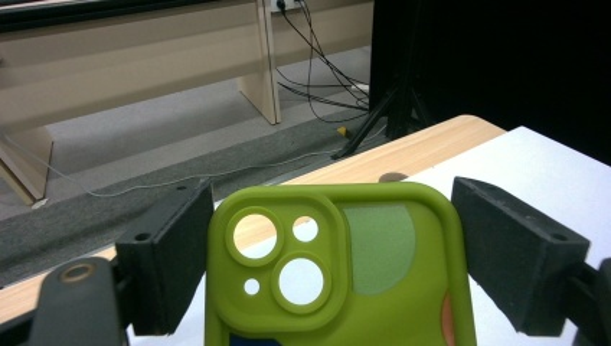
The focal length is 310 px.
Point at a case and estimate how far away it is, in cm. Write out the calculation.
Position in the image: (339, 274)
Edge pixels: (208, 264), (464, 264)
Apparent size = 464 - 208 = 256 px
Real size ≈ 7.0 cm
Distance = focal length · real size / apparent size = 310 · 7.0 / 256 = 8.5 cm
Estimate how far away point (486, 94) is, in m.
1.163
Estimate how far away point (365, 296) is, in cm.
8.4
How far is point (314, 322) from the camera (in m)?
0.081
